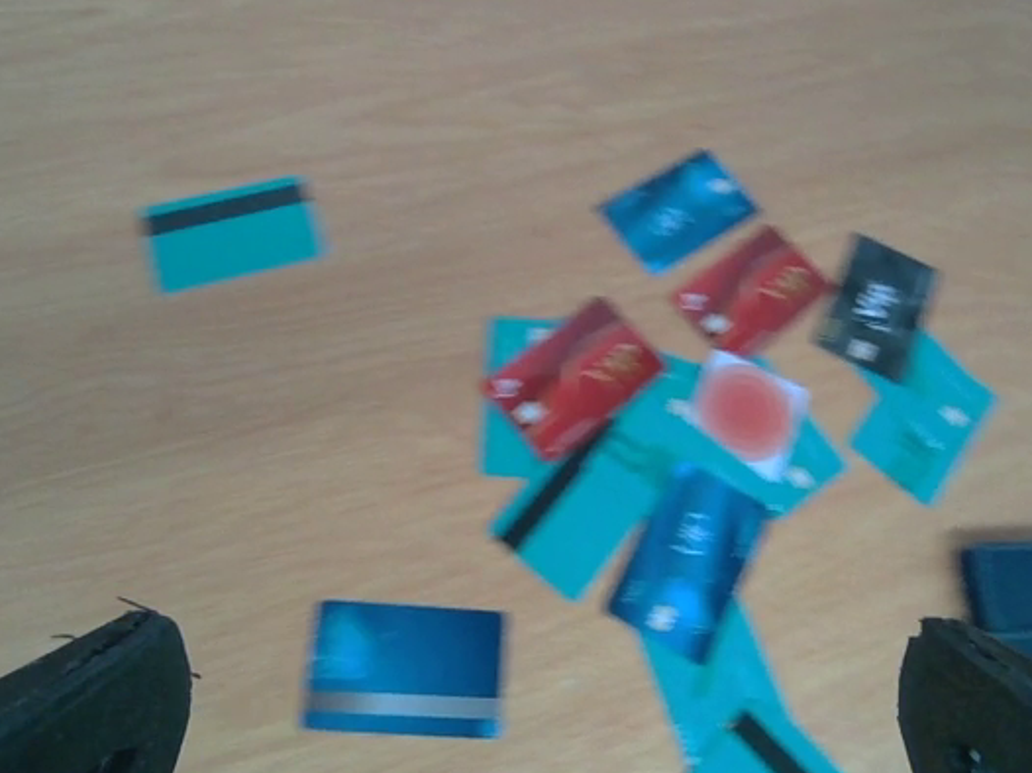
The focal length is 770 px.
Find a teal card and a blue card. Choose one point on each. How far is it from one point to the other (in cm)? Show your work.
Teal card: at (705, 693), depth ≈ 34.8 cm
Blue card: at (395, 668), depth ≈ 33.6 cm
Gap across the image ≈ 14.0 cm
Depth gap = 34.8 - 33.6 = 1.2 cm
Distance = √(gap across the image² + depth gap²) = √(14.0² + 1.2²) = 14.1 cm
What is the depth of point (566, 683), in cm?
34.3
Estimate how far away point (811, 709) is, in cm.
35.1
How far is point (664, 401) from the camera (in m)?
0.399
